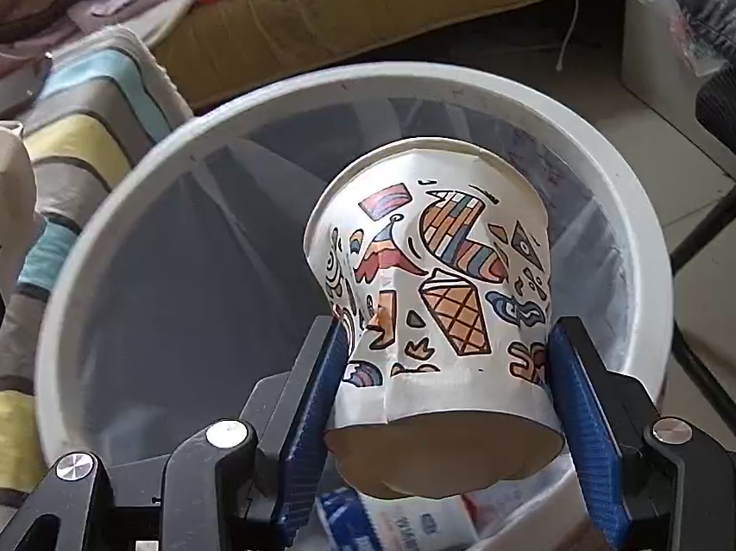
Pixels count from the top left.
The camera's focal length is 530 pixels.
In this picture, how far from the camera is the printed paper cup @ (433, 284)? [mm] Just the number.

102

In this picture, how far from the camera is the white bin @ (351, 95)? [mm] Just the number.

256

How wide should I open the fingers to get around the printed paper cup @ (433, 284)? [mm] Just the number.

43

